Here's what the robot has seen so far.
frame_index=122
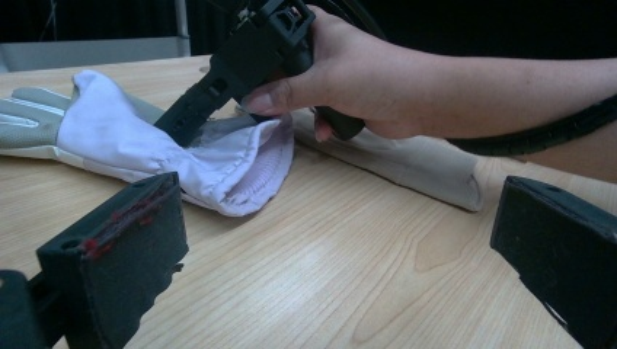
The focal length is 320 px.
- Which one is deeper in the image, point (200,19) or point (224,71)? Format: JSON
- {"result": "point (200,19)"}
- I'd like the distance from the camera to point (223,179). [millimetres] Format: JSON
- {"result_mm": 180}
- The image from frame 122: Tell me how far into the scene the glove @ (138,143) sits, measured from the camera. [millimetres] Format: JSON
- {"result_mm": 196}
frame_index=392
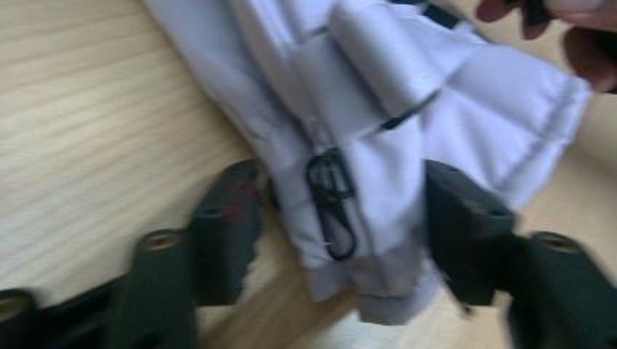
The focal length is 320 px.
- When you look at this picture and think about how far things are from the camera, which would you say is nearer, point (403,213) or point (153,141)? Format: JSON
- {"result": "point (403,213)"}
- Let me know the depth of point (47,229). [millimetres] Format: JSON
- {"result_mm": 86}
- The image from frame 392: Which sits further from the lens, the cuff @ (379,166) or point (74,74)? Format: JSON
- {"result": "point (74,74)"}
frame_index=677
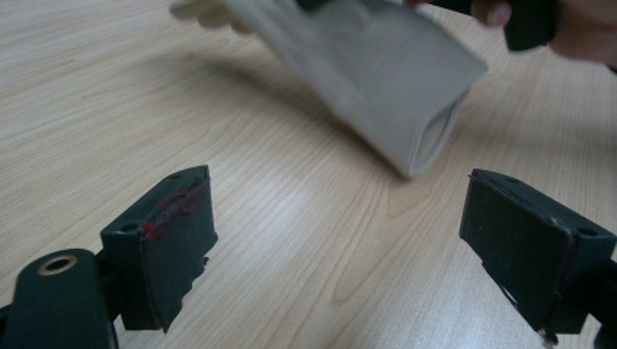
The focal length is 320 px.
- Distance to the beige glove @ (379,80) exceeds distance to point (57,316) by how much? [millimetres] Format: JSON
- {"result_mm": 137}
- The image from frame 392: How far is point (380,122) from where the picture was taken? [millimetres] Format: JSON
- {"result_mm": 80}
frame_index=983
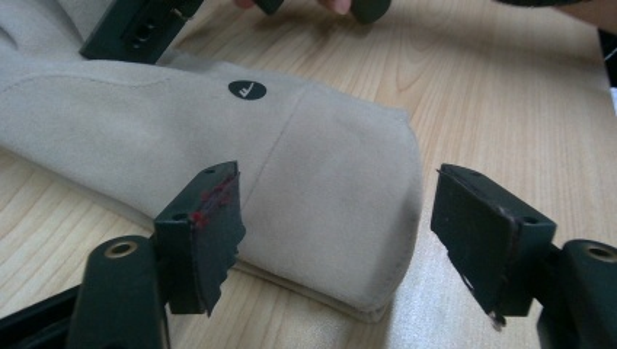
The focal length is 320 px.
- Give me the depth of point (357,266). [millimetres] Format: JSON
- {"result_mm": 100}
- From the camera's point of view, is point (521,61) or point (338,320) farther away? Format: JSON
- {"result": "point (521,61)"}
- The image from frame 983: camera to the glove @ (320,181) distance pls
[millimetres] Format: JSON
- {"result_mm": 105}
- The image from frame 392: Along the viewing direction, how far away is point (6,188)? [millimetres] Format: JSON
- {"result_mm": 87}
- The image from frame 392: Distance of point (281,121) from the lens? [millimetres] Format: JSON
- {"result_mm": 96}
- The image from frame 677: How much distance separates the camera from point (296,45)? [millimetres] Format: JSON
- {"result_mm": 194}
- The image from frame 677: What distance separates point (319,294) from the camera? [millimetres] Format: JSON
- {"result_mm": 141}
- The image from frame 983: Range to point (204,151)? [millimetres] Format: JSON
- {"result_mm": 107}
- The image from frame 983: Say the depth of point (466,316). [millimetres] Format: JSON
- {"result_mm": 114}
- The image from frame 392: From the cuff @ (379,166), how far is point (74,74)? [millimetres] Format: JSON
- {"result_mm": 106}
